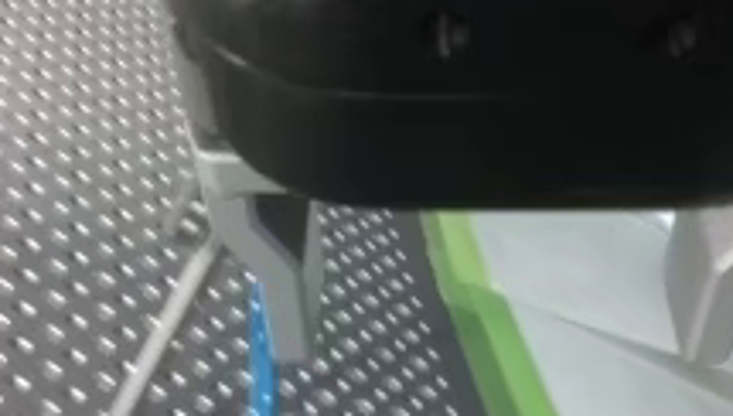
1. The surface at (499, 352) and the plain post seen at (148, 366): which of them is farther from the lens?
The surface at (499, 352).
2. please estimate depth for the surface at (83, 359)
Roughly 404 millimetres.
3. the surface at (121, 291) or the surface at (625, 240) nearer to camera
The surface at (121, 291).
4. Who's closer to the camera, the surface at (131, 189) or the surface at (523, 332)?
The surface at (131, 189).
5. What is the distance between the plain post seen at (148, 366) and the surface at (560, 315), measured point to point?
Roughly 347 millimetres.
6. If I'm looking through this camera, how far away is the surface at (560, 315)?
Roughly 630 millimetres.
